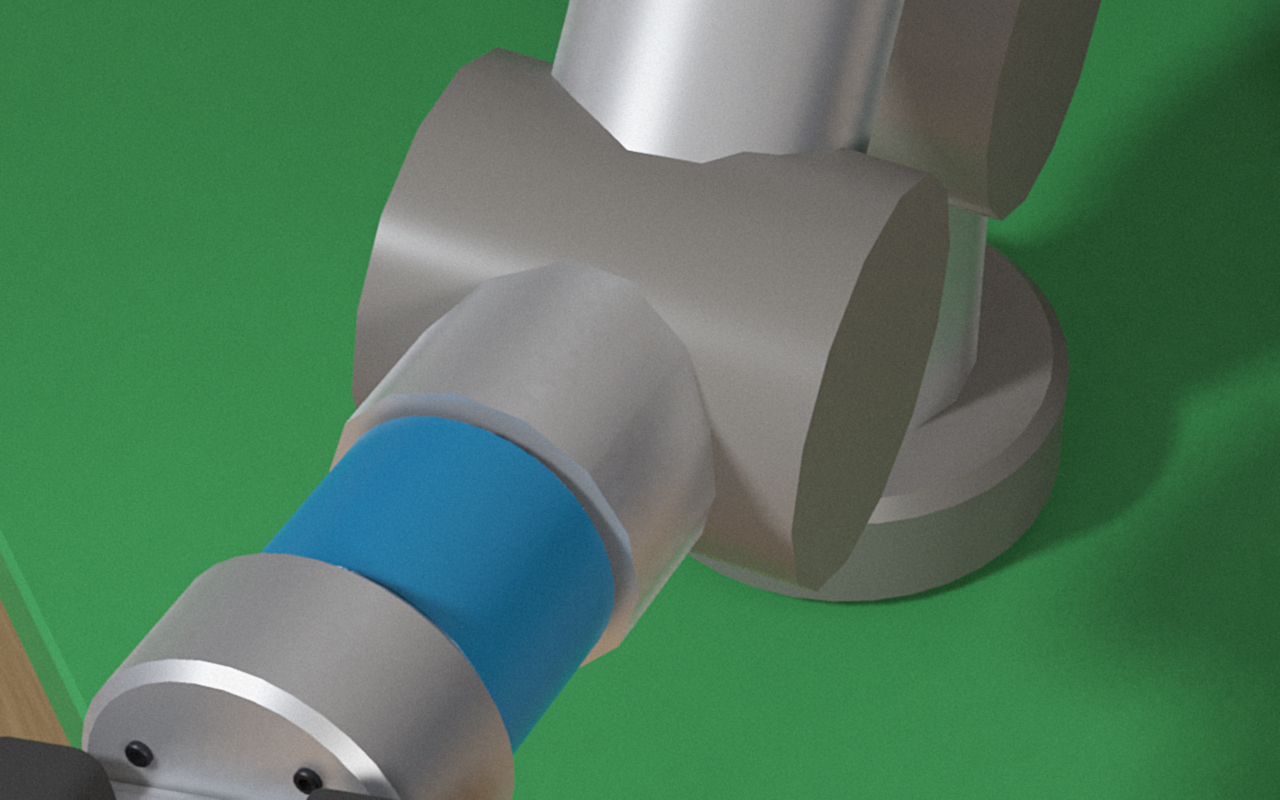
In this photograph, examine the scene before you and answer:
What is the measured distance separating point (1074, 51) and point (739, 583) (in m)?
0.155

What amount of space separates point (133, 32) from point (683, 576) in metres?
0.243

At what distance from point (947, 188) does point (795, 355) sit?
0.162 metres

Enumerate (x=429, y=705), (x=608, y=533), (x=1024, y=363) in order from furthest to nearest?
(x=1024, y=363) → (x=608, y=533) → (x=429, y=705)

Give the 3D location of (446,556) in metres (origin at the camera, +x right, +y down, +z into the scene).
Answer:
(-0.033, 0.027, 0.749)

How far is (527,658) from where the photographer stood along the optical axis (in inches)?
29.72

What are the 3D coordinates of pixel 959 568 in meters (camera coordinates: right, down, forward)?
(0.075, 0.040, 1.036)

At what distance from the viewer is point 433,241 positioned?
81.0cm

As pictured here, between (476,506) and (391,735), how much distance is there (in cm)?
5.6

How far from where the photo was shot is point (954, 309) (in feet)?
3.316

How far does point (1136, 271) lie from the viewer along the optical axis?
1115 mm

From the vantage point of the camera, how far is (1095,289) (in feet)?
3.645

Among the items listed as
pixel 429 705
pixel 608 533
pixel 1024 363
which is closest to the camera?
pixel 429 705

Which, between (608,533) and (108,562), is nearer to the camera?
(608,533)

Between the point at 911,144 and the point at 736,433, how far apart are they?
15.8 centimetres

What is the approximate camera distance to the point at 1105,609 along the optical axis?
1.037 metres

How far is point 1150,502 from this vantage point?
1.061 m

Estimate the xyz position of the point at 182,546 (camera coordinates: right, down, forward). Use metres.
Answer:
(-0.109, 0.035, 1.050)

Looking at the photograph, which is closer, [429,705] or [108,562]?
[429,705]

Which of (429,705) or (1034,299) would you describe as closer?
(429,705)

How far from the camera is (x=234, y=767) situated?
72.7 cm

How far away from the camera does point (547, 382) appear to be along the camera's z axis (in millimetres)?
778

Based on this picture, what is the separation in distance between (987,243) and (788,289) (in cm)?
28.7
